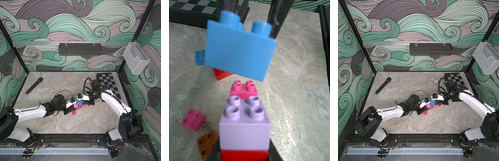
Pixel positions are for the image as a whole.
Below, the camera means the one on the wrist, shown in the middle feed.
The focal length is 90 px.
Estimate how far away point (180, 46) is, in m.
0.28
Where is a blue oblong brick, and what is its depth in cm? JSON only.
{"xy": [239, 51], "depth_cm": 5.3}
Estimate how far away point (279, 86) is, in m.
0.23
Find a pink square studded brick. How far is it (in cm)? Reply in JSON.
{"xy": [243, 90], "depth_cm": 9.0}
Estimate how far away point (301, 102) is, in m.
0.21
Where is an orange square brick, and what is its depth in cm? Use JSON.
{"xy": [206, 143], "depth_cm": 15.5}
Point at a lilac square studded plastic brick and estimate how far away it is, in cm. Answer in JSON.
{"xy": [245, 125], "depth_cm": 5.1}
